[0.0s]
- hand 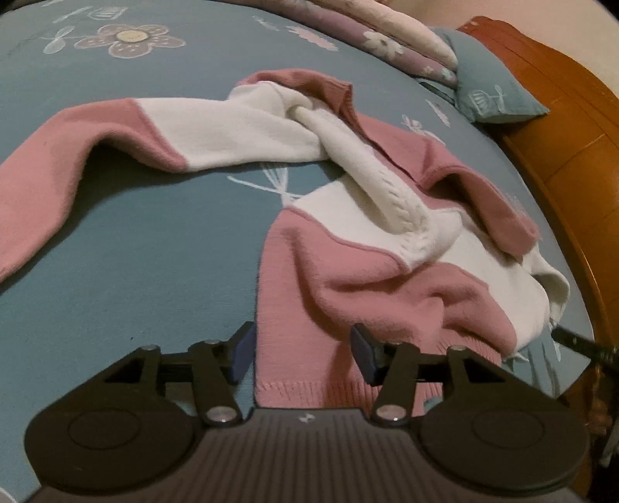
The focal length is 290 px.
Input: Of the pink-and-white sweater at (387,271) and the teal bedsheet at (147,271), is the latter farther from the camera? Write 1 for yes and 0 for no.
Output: 0
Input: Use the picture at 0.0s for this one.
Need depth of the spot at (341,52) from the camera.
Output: Its depth is about 59.2 cm.
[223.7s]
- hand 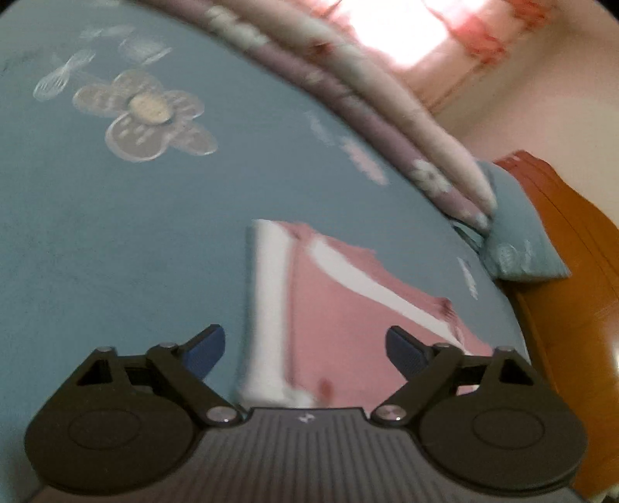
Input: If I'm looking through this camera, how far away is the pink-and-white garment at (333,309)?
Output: 21.8 cm.
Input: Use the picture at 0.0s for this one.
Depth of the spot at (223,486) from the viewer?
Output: 3.8 cm or so.
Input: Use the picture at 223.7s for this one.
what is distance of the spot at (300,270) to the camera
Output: Its depth is about 21.5 cm.
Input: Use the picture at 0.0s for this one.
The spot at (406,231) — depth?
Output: It's roughly 21.8 cm from the lens.
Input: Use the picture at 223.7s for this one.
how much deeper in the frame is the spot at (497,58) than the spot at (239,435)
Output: That's about 139.6 cm.
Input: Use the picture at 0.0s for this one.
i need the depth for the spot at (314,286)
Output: Estimated at 16.8 cm.
